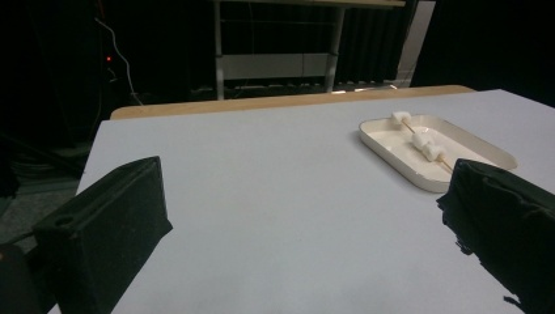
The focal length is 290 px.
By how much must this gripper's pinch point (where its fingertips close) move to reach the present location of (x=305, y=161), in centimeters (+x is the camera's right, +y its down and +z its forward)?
(2.4, -0.2, 22.7)

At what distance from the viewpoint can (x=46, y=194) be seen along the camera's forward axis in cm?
111.4

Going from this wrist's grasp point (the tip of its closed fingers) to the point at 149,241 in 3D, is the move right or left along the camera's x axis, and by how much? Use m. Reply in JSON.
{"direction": "left", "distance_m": 0.046}

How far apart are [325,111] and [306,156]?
146mm

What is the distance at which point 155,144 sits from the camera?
35.3 cm

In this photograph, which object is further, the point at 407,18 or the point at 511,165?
the point at 407,18

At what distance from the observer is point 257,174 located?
31.3 cm

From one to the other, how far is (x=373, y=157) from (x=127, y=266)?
1.078ft

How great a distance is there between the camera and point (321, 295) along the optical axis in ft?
0.653

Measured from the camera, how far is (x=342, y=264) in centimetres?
22.1

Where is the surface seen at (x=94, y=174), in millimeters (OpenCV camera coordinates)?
(-192, 18, 297)

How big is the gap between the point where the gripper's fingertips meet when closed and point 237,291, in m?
0.126

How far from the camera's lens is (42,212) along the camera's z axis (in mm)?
1038

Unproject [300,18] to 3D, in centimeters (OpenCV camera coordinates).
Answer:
(14.5, -88.1, 180.0)

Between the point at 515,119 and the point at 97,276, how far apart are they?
0.633 m

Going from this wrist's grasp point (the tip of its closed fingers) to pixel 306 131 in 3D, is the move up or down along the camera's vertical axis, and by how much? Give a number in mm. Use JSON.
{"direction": "up", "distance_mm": 45}

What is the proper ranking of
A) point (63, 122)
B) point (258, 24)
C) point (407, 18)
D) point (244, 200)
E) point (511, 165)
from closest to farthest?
point (244, 200)
point (511, 165)
point (63, 122)
point (258, 24)
point (407, 18)

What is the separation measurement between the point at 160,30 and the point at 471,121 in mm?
1519

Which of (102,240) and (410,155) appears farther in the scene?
(410,155)

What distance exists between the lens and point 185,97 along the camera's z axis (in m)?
1.683

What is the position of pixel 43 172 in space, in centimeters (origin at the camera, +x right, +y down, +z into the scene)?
(-99.1, 6.2, 119.4)

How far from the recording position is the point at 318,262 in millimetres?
222

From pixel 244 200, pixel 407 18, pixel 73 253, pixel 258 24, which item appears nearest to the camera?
pixel 73 253

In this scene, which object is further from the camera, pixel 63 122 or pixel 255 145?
pixel 63 122

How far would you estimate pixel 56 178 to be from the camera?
47.00 inches

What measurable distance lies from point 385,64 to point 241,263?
8.296 ft

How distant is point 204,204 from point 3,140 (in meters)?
1.262
